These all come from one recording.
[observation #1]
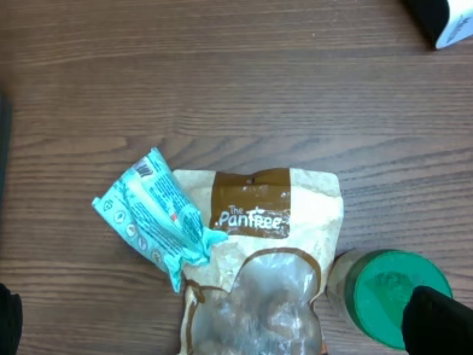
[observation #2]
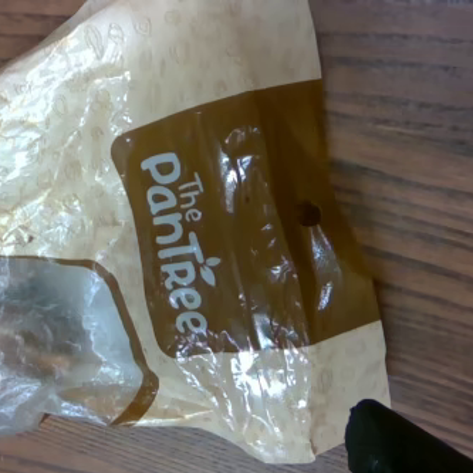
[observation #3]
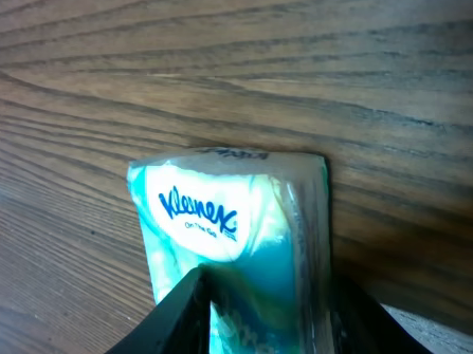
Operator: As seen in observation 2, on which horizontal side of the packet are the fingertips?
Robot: Right
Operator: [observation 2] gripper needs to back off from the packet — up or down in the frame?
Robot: Down
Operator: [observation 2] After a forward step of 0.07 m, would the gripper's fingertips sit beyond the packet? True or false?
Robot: True
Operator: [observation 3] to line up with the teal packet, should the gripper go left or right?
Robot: Left
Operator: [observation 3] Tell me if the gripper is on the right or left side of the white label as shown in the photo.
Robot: Right
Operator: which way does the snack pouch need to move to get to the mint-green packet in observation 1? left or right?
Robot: Left
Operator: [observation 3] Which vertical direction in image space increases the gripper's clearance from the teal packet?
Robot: Down
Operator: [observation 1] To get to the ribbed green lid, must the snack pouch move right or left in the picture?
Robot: Right
